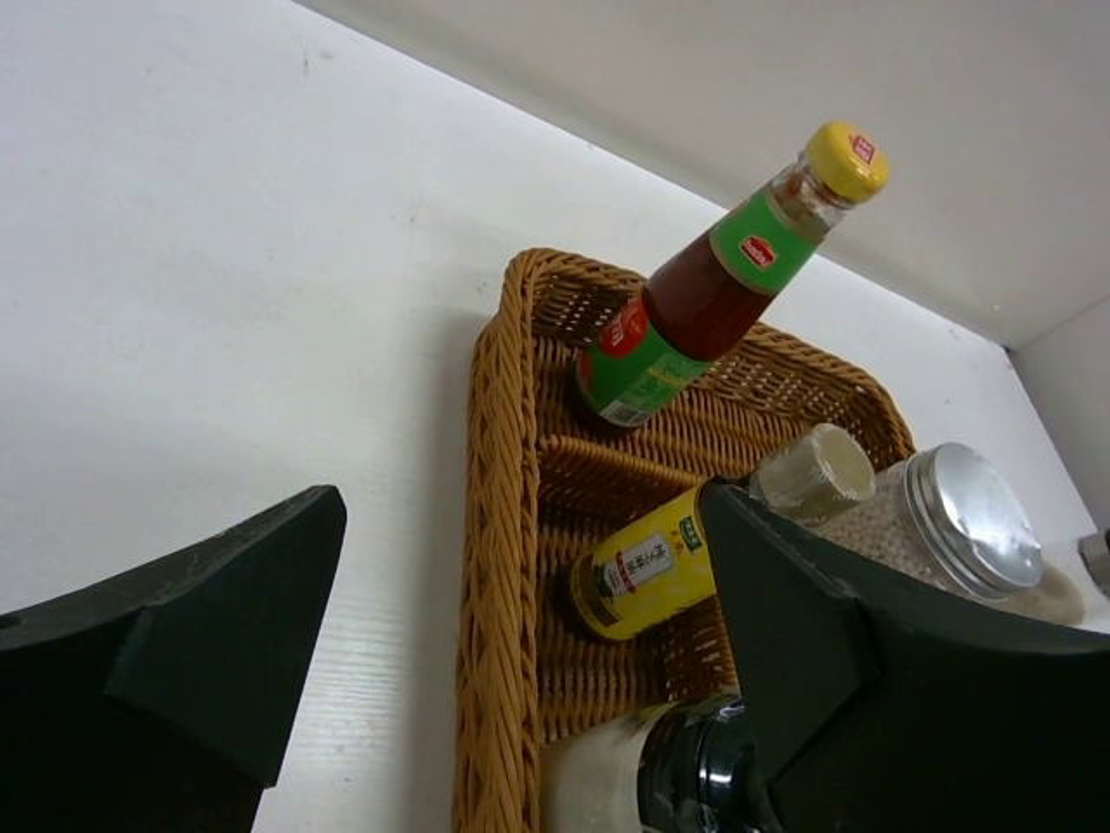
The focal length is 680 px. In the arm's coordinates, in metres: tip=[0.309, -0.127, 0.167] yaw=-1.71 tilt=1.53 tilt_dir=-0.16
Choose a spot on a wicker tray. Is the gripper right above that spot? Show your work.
Wicker tray: pixel (552, 486)
Going straight down, the gripper lands at: (331, 683)
Offset right in the picture ≈ 0.080 m
Offset up in the picture ≈ 0.094 m
Picture right, in the arm's axes = (cos(yaw), sin(yaw)) = (cos(-1.71), sin(-1.71)) = (-0.139, -0.990)
Picture up, in the arm's axes = (-sin(yaw), cos(yaw)) = (0.990, -0.139)
Move = offset right × picture right + offset up × picture up = 0.080 × (-0.139, -0.990) + 0.094 × (0.990, -0.139) = (0.082, -0.092) m
Goal = tip + move = (0.309, -0.127) + (0.082, -0.092) = (0.391, -0.219) m
Distance to move = √(0.082² + (-0.092)²) = 0.123 m
Lined up (within 0.02 m)? 0.123 ≥ 0.02, so no
